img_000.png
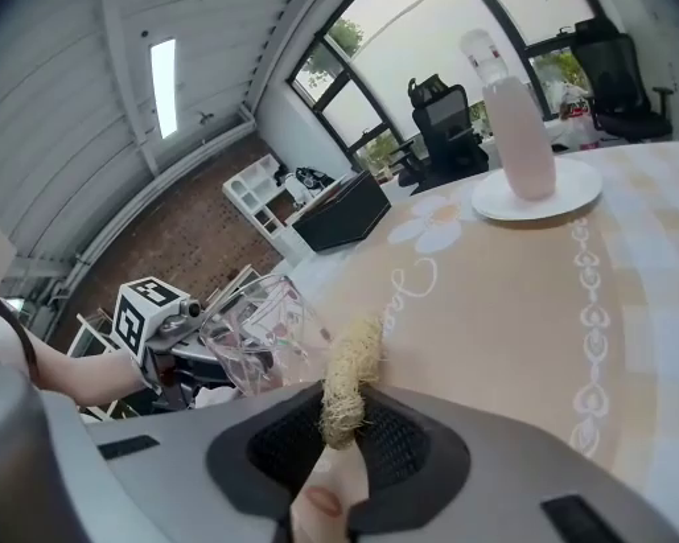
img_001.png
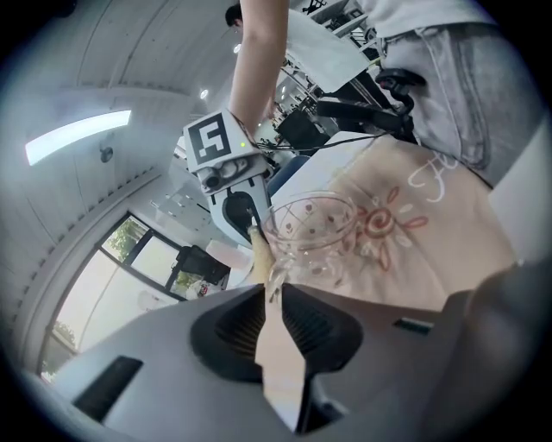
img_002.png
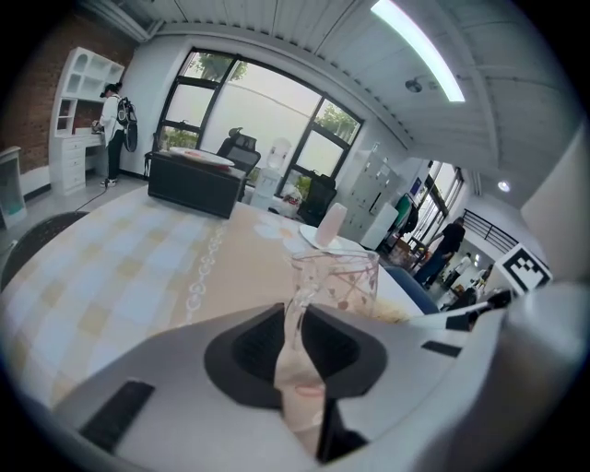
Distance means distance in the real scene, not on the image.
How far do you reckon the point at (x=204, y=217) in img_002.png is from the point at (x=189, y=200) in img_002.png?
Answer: about 2.1 inches
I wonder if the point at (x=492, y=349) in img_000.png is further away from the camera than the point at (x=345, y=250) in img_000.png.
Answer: no
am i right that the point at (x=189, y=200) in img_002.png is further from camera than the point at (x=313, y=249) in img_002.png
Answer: no
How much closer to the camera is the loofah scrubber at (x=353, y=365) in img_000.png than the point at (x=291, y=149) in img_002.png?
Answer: 83.1 inches
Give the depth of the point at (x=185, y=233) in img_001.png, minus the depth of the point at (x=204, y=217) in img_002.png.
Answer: 67.7 inches
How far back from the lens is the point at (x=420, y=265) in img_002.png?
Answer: about 104.3 inches
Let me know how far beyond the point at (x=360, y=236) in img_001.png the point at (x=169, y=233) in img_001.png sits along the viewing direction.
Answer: about 73.1 inches
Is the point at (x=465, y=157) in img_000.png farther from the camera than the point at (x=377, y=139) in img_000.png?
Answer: no
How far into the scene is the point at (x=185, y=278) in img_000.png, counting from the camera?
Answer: about 100.3 inches
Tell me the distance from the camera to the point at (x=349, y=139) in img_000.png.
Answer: about 106.6 inches
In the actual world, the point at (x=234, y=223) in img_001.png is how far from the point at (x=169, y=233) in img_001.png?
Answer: about 102.7 inches
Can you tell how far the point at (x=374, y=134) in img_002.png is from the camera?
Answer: about 78.4 inches
